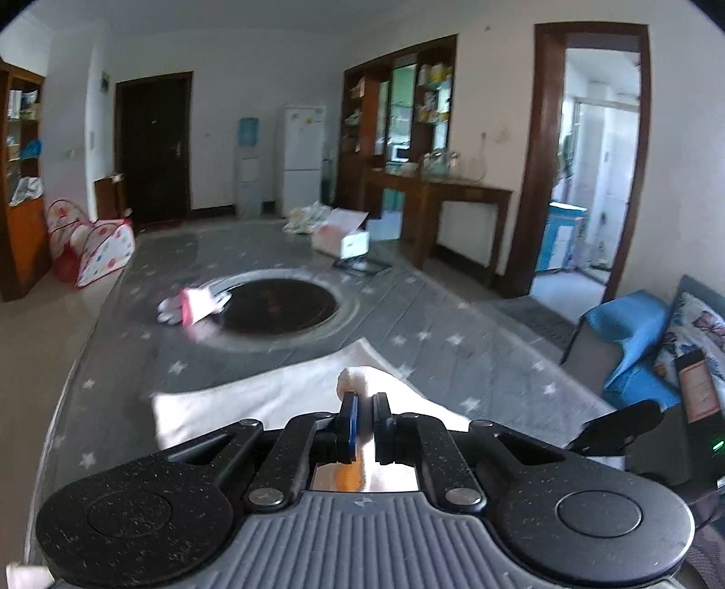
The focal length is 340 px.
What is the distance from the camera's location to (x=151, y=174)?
10.629ft

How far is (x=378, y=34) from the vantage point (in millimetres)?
2932

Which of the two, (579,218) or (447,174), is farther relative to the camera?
(579,218)

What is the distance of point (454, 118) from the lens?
2.322 meters

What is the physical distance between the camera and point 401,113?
3.681 metres

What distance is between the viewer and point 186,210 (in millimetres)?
3676

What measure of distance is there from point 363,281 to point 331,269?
0.093 meters

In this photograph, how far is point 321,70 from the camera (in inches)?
137.30

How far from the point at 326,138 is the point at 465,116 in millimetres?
2316

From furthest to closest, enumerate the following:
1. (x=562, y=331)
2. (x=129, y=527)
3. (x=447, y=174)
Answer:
(x=447, y=174) > (x=562, y=331) > (x=129, y=527)

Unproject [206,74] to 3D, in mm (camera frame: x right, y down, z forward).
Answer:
(-1893, -2882, 2916)

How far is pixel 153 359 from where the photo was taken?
401 millimetres

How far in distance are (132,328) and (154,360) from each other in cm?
12.0

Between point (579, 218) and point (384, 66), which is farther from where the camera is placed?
point (384, 66)

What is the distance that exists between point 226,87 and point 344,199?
2.155 metres

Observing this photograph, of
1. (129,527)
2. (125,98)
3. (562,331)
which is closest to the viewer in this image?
(129,527)

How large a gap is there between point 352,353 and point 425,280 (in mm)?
330

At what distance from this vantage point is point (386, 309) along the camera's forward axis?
0.578 meters

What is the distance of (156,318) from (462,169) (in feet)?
8.075

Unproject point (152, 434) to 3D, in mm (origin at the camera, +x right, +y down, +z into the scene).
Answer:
(-225, 124, 290)

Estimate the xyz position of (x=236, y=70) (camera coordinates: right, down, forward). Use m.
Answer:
(-1.553, -2.976, 3.051)

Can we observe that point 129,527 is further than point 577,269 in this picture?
No

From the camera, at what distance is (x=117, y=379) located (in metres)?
0.352
